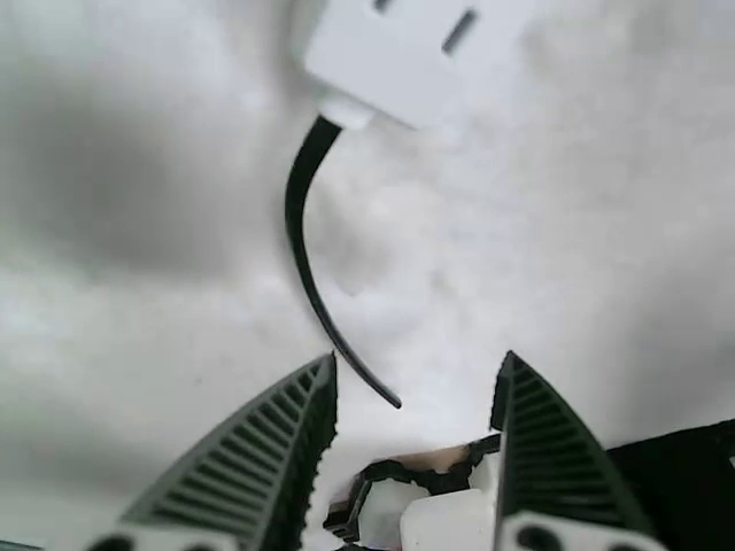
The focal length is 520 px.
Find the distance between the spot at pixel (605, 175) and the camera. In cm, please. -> 11.3 cm
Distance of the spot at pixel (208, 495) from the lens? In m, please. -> 0.086 m
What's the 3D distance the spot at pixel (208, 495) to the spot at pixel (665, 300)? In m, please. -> 0.142 m
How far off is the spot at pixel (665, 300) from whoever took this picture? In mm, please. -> 160 mm
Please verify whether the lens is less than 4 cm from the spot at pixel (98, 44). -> No
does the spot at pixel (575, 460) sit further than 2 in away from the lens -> Yes
